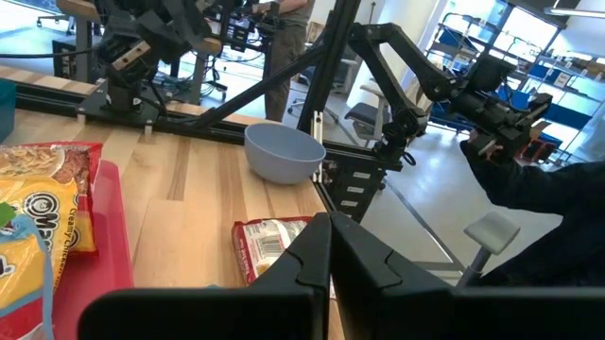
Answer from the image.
Please check if the blue bowl at (x=295, y=161)'s width goes beyond 250 millimeters. Answer yes or no.
=> no
Say the depth of the pink tray. A rough figure will do. Answer in a sentence.
=> The image puts the pink tray at a depth of 292 millimeters.
